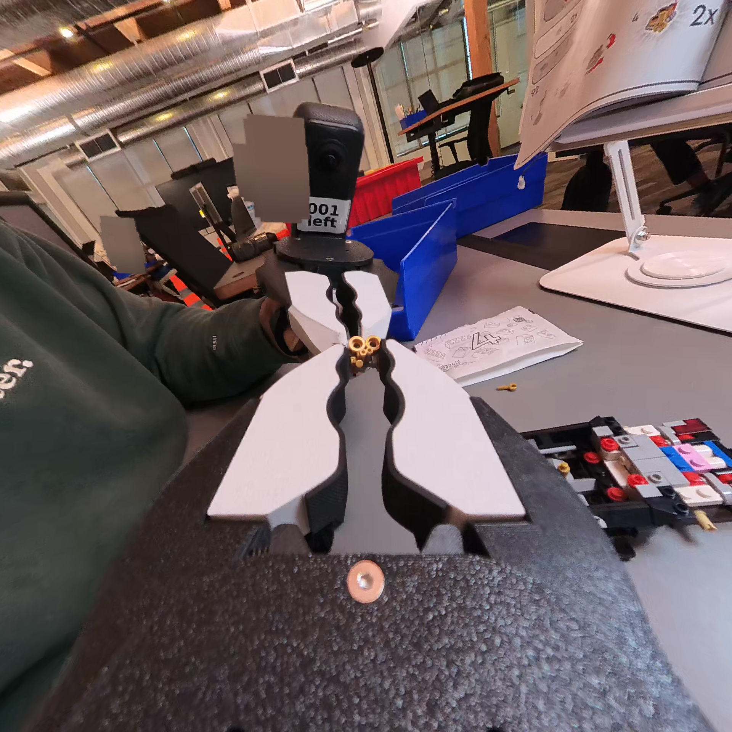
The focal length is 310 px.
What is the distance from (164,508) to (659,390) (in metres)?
0.297

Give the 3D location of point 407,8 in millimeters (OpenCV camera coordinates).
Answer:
(580, -4971, 4267)

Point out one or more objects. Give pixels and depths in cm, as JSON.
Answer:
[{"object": "white paper bag", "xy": [499, 344], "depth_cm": 30.8}, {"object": "booklet stand", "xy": [653, 277], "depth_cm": 31.8}]

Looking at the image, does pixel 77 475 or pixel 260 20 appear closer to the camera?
pixel 77 475

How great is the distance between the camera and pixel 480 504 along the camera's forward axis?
0.213 ft

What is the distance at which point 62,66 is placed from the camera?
3699 mm

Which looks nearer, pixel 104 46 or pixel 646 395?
pixel 646 395

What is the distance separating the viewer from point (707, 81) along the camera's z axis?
0.211m

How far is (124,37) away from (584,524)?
6.258 m

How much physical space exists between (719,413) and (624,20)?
0.282 m

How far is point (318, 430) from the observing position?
0.083 meters

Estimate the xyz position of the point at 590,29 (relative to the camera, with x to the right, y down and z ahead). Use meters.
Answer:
(0.186, -0.279, 0.254)

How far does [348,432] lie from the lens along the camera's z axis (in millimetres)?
290

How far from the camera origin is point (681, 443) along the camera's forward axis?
0.169m

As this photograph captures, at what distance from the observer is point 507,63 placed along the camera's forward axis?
4.740 m

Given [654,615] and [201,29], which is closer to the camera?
[654,615]

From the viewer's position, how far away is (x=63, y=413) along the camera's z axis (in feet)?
0.792

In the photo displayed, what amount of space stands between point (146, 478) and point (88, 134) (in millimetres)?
6752
